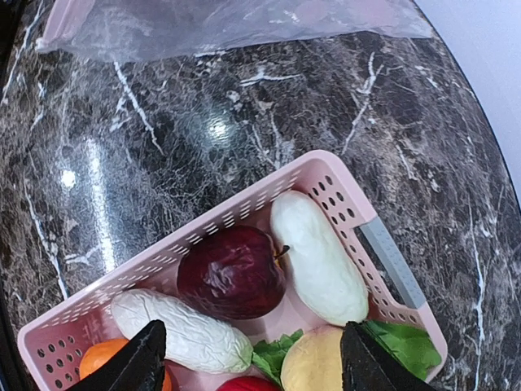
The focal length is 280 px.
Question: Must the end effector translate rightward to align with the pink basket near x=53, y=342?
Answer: Nope

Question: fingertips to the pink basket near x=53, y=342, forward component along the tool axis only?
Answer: Roughly 4.2 cm

